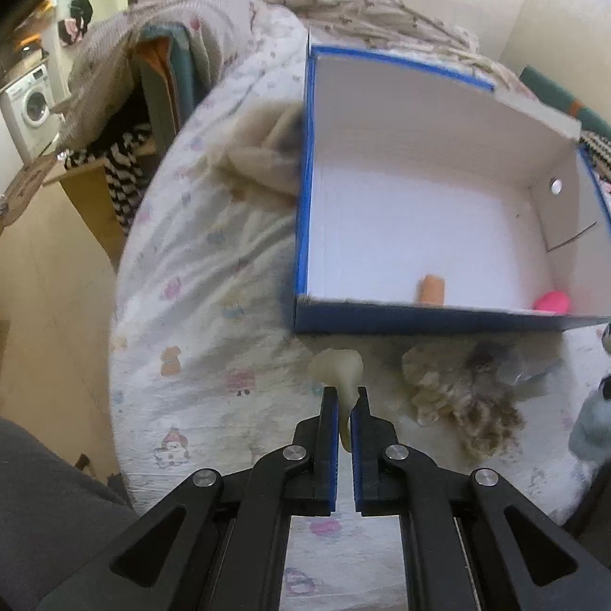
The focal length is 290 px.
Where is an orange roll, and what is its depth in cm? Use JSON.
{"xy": [431, 290], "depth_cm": 26.6}
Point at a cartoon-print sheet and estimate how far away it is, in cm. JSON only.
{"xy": [196, 290], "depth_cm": 23.4}
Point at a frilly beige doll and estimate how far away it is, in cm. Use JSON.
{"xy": [460, 394], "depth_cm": 23.2}
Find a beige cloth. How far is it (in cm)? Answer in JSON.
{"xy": [262, 157], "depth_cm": 26.8}
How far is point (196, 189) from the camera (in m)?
0.270
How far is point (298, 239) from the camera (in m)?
0.146
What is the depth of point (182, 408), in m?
0.190
